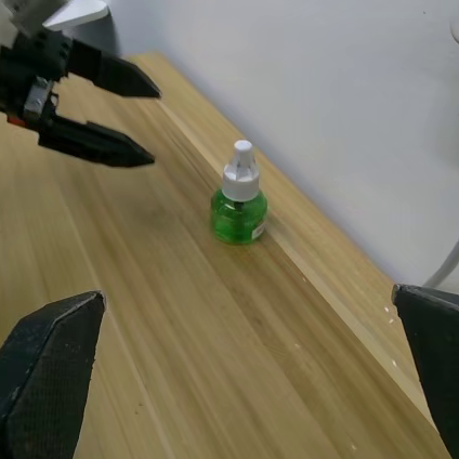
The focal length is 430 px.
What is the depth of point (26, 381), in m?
0.064
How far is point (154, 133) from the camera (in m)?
0.478
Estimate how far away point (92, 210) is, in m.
0.395
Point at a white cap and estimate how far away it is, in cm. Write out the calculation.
Location: (240, 178)
Opposite edges: (240, 141), (240, 200)
Size in pixels = 200 − 141 = 59 px
Actual size ≈ 4.6 cm
Distance = focal length × actual size / size in pixels = 430 × 4.6 / 59 = 33.5 cm
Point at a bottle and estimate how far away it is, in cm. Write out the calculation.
Location: (238, 205)
Opposite edges: (215, 191), (261, 191)
Size in pixels = 261 − 215 = 46 px
Actual size ≈ 3.7 cm
Distance = focal length × actual size / size in pixels = 430 × 3.7 / 46 = 34.6 cm
